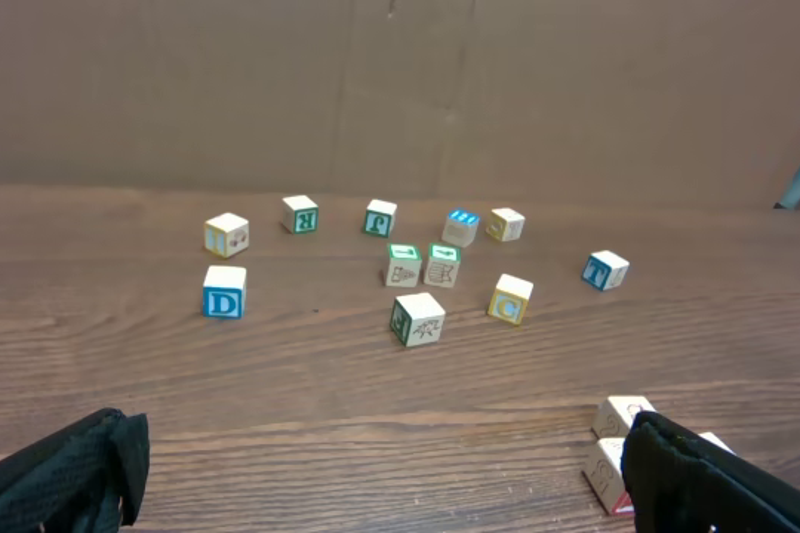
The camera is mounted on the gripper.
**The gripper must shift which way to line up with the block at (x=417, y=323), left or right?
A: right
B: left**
A: right

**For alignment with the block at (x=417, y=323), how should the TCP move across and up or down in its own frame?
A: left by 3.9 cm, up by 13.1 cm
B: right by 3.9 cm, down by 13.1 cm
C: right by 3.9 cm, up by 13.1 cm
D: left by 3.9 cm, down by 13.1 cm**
B: right by 3.9 cm, down by 13.1 cm

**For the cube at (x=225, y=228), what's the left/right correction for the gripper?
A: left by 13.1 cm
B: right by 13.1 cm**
A: left by 13.1 cm

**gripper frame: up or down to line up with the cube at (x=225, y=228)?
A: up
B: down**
B: down

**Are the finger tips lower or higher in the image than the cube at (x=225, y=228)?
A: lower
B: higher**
A: lower

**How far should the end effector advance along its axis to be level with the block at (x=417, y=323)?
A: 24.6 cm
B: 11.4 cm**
A: 24.6 cm

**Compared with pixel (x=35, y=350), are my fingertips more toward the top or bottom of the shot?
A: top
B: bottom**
B: bottom

